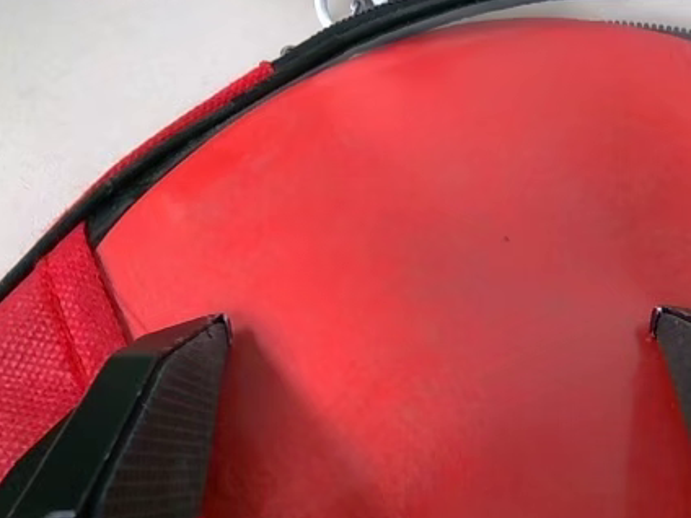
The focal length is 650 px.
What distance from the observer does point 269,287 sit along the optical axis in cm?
10.6

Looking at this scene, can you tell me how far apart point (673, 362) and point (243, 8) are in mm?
135

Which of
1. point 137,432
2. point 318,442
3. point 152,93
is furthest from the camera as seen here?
point 152,93

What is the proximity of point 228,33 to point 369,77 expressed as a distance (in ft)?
0.194

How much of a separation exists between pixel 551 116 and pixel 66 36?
13.0cm

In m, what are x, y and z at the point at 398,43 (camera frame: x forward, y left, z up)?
(0.129, -0.011, 0.043)

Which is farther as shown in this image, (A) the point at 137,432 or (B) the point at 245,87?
(B) the point at 245,87

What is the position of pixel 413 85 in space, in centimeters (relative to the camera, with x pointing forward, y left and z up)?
(12.1, -1.3, 3.3)

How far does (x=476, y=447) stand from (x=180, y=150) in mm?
81

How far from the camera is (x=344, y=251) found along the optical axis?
107 mm

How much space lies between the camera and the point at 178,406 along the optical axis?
0.081 metres

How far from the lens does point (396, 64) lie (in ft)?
0.409

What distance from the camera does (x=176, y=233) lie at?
11.1 centimetres

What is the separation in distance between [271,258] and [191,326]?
0.066ft

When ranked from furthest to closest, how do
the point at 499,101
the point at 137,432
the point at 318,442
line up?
1. the point at 499,101
2. the point at 318,442
3. the point at 137,432

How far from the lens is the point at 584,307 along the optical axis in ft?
0.327

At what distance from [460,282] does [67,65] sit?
4.84 inches

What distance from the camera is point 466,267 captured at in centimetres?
10.4

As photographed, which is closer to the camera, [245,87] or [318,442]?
[318,442]

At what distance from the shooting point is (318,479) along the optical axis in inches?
3.53

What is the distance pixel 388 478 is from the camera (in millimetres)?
89

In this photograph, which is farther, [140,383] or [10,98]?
[10,98]

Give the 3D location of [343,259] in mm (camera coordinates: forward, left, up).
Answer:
(107, 0, 0)
